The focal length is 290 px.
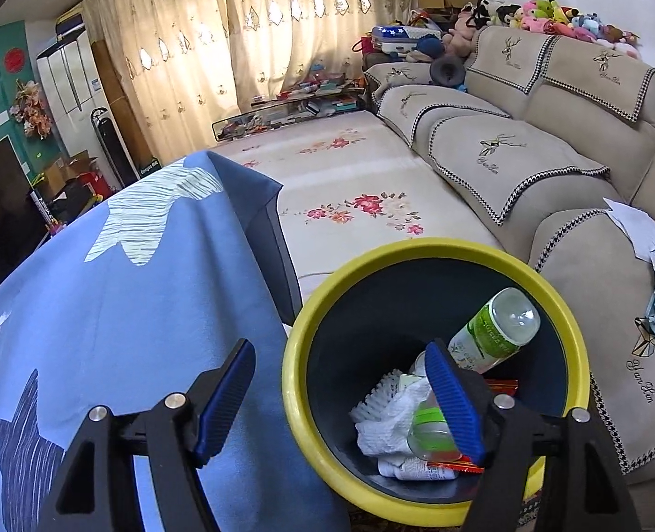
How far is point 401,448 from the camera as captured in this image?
220mm

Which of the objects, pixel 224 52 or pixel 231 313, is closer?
pixel 231 313

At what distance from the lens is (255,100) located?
230.2cm

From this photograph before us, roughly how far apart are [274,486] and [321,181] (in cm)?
133.8

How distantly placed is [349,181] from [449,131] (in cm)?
51.1

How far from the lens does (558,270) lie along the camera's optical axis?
20.88 inches

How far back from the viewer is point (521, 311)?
19.8 centimetres

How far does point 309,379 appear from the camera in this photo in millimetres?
206

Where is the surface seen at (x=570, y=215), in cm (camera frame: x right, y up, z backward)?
(62.9, 13.6, -54.3)

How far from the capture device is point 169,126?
7.348 ft

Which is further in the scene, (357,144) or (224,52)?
(224,52)

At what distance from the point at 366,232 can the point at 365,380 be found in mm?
762

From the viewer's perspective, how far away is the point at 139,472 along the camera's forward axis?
0.11m

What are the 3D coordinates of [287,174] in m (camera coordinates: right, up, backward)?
(-0.215, 0.485, -1.467)

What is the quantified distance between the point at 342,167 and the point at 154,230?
4.139 ft

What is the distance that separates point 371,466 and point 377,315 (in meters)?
0.17

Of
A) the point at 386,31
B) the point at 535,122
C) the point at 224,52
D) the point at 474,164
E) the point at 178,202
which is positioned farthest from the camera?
the point at 224,52

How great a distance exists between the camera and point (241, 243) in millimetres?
294

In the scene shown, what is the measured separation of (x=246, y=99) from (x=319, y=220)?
6.458ft

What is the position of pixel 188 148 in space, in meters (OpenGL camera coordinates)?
(-1.369, 1.153, -2.435)

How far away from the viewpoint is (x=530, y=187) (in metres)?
0.65

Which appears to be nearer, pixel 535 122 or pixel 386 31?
pixel 535 122

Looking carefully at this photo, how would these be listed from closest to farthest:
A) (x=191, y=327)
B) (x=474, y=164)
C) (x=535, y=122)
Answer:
(x=191, y=327), (x=474, y=164), (x=535, y=122)
